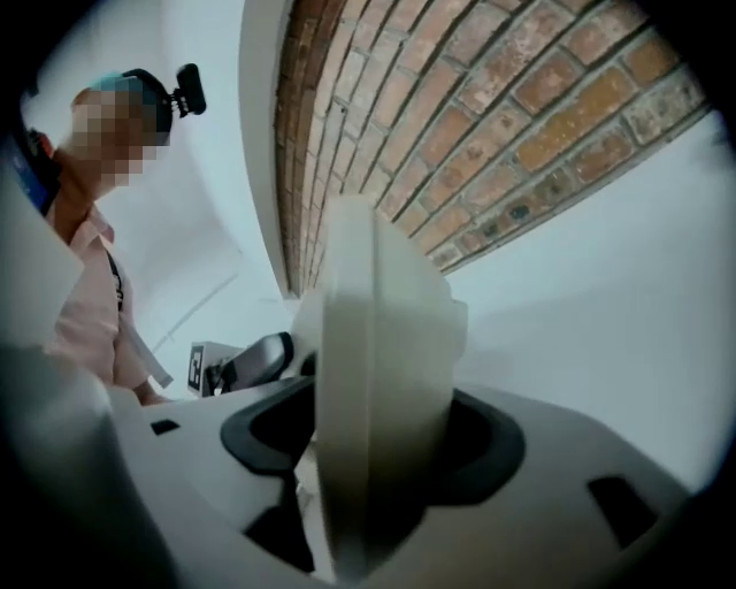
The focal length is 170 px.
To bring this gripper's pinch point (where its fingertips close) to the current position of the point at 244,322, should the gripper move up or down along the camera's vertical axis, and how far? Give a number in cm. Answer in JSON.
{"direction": "down", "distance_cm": 30.7}

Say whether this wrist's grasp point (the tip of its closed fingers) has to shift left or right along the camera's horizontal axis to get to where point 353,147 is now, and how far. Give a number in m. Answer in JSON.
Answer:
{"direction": "left", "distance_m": 0.026}

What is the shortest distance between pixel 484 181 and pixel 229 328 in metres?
2.407

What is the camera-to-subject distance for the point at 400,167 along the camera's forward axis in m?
0.301

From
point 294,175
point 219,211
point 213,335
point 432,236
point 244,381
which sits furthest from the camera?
point 213,335

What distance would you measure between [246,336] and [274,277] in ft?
3.202

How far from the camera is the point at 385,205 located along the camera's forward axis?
0.390 metres

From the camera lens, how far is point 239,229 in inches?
44.12

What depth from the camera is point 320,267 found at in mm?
916

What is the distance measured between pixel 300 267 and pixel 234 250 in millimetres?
1590

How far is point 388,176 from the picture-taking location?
1.092ft

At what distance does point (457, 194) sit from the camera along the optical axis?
10.62 inches

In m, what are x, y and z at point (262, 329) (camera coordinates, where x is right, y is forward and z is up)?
(-1.228, 1.831, -0.439)

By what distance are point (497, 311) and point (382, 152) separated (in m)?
0.364

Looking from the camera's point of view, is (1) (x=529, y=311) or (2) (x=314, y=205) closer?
(1) (x=529, y=311)

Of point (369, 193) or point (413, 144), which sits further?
point (369, 193)

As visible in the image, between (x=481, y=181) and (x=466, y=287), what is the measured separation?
0.196 m

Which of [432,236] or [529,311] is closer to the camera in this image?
[529,311]

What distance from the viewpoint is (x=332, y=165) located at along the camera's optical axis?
1.311 ft

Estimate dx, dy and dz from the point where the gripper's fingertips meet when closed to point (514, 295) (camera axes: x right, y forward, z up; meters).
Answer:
(0.222, 0.105, 0.049)

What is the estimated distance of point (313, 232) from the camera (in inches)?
28.10

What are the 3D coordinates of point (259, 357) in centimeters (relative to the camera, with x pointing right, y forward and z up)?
(-8.0, 11.2, -4.8)

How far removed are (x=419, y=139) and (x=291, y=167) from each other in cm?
47.6

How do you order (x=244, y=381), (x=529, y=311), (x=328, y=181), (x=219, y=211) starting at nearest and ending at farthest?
(x=244, y=381)
(x=529, y=311)
(x=328, y=181)
(x=219, y=211)

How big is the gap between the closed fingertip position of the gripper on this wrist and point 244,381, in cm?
9.3

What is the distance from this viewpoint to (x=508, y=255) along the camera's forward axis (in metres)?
0.245

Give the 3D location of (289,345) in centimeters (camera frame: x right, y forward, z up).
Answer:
(-5.6, 11.5, -3.8)
